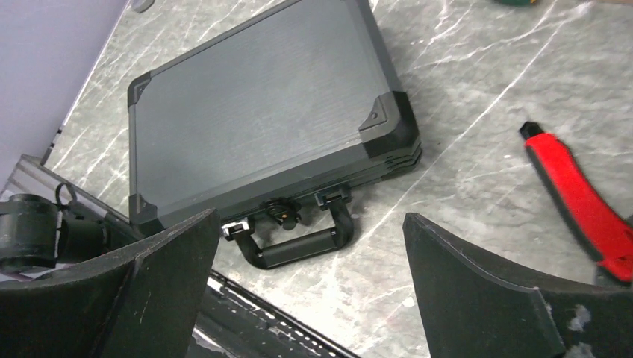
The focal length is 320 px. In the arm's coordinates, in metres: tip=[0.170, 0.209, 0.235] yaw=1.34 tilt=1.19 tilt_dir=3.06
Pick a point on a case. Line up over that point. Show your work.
Case: pixel (273, 124)
Spot straight below the gripper: (393, 250)
Offset right in the picture ≈ -0.091 m
Offset up in the picture ≈ 0.115 m
Picture right, in the arm's axes = (cos(yaw), sin(yaw)) = (cos(1.34), sin(1.34)) = (0.229, 0.973)
Picture up, in the arm's axes = (-sin(yaw), cos(yaw)) = (-0.973, 0.229)
Move = offset right × picture right + offset up × picture up = -0.091 × (0.229, 0.973) + 0.115 × (-0.973, 0.229) = (-0.133, -0.062) m
New position = tip + move = (0.170, 0.209) + (-0.133, -0.062) = (0.037, 0.147) m
Length of the move = √((-0.133)² + (-0.062)²) = 0.147 m
Lined up to begin with (within 0.02 m)? 0.147 ≥ 0.02, so no
